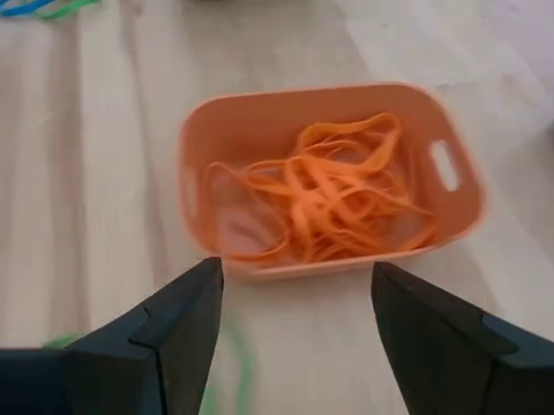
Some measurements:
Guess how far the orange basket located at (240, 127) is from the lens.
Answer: I'd estimate 229 millimeters.
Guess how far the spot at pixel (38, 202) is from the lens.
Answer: I'd estimate 240 millimeters.
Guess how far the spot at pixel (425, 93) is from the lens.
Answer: I'd estimate 223 millimeters.
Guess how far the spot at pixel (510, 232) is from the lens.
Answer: I'd estimate 249 millimeters.
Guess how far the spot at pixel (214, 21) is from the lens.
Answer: I'd estimate 340 millimeters.
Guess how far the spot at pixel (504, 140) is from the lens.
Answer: I'd estimate 287 millimeters.
